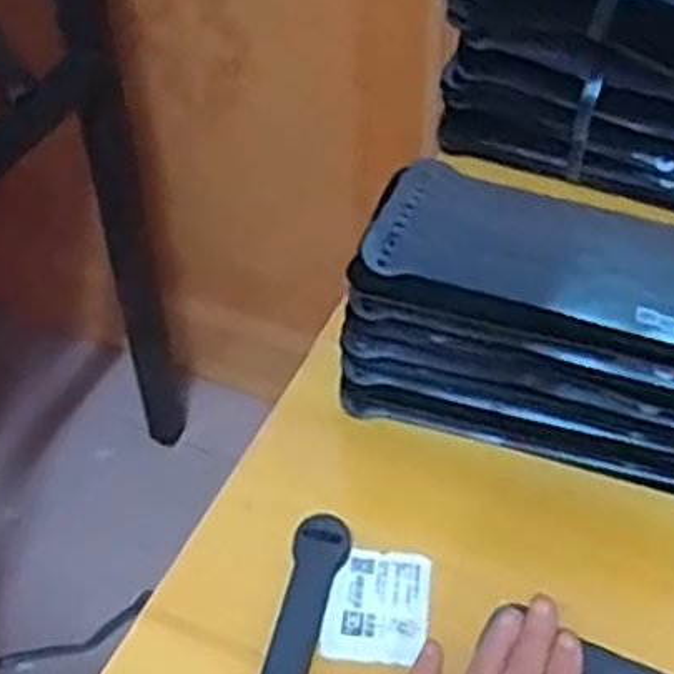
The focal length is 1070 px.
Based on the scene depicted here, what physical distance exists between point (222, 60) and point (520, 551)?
1.931ft

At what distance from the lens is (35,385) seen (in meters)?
1.31

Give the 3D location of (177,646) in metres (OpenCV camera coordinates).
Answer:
(-0.077, 0.150, 0.519)

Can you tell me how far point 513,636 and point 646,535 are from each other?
0.390 feet

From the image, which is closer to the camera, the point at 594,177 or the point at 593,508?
the point at 593,508

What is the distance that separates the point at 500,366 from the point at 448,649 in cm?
14.4

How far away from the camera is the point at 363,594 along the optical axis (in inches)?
20.61

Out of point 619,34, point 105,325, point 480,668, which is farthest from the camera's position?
point 105,325

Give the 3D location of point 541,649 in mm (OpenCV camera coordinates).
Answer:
(92, 141, 486)

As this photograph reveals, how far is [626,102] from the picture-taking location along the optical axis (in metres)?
0.68

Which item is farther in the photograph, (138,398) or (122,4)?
(138,398)

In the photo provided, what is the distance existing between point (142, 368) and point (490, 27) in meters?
0.63

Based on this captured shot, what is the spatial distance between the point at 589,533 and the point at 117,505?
0.75m

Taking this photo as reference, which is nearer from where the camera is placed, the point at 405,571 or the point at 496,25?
the point at 405,571

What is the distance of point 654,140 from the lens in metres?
0.69

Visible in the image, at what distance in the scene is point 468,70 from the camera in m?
0.71

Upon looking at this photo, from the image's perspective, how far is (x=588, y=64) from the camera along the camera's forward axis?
67.6cm

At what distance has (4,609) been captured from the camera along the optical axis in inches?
44.91

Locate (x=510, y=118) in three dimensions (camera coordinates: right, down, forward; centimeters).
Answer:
(11.7, -14.8, 72.3)

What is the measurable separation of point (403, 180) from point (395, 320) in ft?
0.27

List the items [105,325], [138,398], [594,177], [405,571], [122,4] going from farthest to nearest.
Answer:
[105,325]
[138,398]
[122,4]
[594,177]
[405,571]

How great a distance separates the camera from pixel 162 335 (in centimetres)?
117.5

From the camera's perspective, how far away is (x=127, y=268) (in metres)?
1.09
